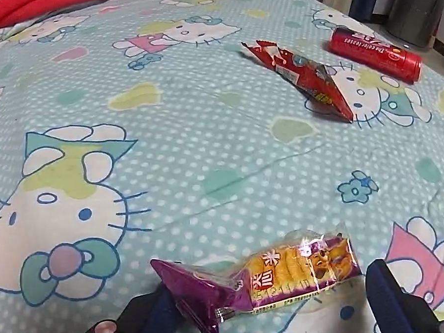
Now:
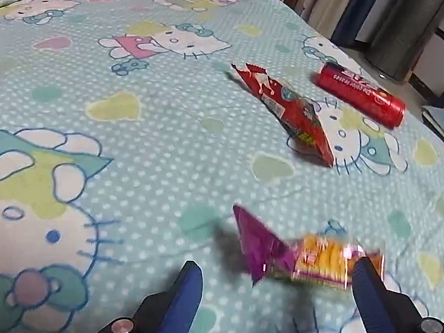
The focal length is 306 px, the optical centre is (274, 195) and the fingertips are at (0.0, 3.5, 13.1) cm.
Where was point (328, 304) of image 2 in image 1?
[359, 249]
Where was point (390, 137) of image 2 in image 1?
[411, 91]
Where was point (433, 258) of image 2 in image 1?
out of view
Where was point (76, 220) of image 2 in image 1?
[106, 198]
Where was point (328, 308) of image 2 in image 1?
[359, 254]
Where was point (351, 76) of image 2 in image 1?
[361, 37]
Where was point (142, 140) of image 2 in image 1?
[163, 120]
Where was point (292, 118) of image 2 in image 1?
[306, 82]
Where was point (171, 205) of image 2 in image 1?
[194, 171]
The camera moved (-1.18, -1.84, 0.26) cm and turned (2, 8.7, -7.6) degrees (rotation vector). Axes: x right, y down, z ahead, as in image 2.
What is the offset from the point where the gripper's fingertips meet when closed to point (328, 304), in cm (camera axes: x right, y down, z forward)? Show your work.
Same point in image 1: (359, 249)
Lens distortion: too large to triangulate
Depth ≈ 13.8 cm
Right of the camera ≈ 2.6 cm
Down from the camera ≈ 5.2 cm
From the fingertips = (right, down, depth) − fingertips = (2.6, 5.2, 13.8) − (0.0, 3.5, 13.1) = (2.6, 1.7, 0.7) cm
Between the fingers? no
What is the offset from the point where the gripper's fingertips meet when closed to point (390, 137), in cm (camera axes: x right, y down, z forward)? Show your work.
Same point in image 1: (411, 91)
Lens distortion: too large to triangulate
Depth ≈ 28.4 cm
Right of the camera ≈ 11.5 cm
Down from the camera ≈ -5.7 cm
From the fingertips = (right, down, depth) − fingertips = (11.5, -5.7, 28.4) − (0.0, 3.5, 13.1) = (11.5, -9.2, 15.3) cm
Between the fingers? no
